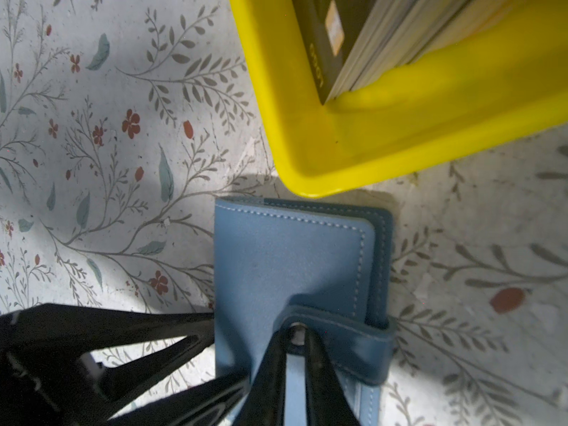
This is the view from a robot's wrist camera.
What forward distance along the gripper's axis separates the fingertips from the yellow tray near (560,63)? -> about 19 millimeters
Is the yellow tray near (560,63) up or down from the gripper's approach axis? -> up
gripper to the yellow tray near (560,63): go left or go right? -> right
